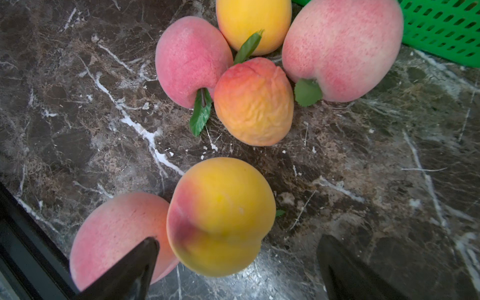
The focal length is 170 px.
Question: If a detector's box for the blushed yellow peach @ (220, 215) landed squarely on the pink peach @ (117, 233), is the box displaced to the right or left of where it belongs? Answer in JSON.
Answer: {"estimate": "left"}

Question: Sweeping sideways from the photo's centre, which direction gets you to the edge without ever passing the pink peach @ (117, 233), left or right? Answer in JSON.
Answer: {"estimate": "right"}

